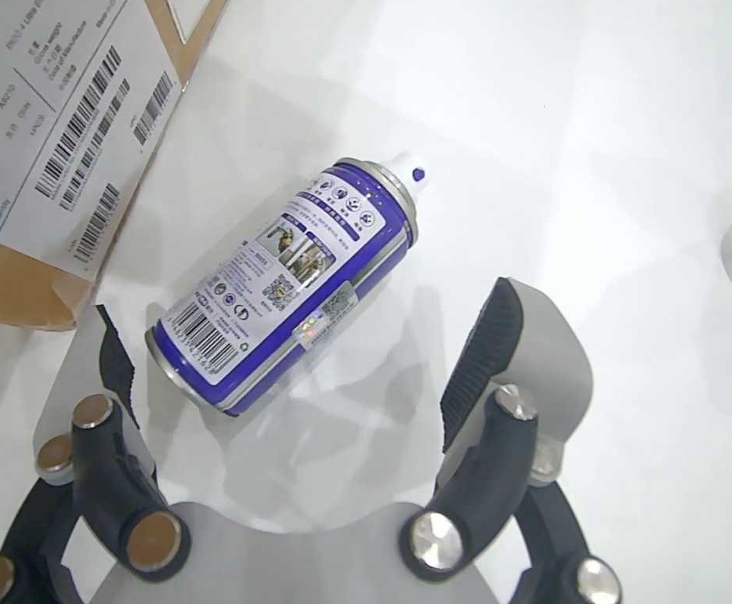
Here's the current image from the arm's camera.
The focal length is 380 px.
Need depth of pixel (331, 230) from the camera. 121 mm
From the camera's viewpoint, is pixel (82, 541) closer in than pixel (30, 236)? No
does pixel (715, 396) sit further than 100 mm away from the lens Yes
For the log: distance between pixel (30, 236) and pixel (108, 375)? 67 mm
